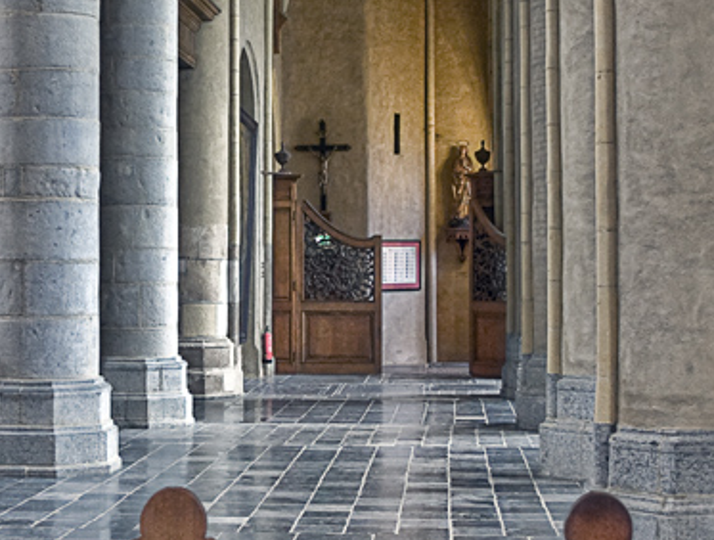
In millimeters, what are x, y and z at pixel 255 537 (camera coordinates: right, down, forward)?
(-519, 1355, 8220)

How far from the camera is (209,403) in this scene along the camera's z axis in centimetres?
1653

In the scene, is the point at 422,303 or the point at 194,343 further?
the point at 422,303

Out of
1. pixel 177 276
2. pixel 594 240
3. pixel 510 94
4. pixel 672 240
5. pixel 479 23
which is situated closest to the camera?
pixel 672 240

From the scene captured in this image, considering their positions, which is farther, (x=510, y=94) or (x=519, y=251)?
(x=510, y=94)

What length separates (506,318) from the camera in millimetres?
20799

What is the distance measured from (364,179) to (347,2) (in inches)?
120

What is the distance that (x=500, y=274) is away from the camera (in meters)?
21.6

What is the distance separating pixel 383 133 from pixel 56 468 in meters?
17.5

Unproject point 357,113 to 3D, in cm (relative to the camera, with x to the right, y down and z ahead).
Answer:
(0, -265, 2730)

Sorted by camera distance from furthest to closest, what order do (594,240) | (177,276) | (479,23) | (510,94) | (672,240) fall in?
(479,23) > (510,94) > (177,276) > (594,240) > (672,240)

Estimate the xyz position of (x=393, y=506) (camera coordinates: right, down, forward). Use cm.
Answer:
(20, 135, 934)

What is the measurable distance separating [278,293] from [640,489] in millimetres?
15436

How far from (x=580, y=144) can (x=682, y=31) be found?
2792 millimetres

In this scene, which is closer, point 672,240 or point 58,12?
point 672,240

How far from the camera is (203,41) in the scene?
17420mm

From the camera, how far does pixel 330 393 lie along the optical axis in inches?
722

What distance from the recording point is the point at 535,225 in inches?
557

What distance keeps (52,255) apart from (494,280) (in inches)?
456

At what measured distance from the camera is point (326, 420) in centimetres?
1489

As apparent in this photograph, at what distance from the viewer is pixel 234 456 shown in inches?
465

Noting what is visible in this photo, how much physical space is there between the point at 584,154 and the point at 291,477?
284 centimetres

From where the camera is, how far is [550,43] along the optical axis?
1157 centimetres
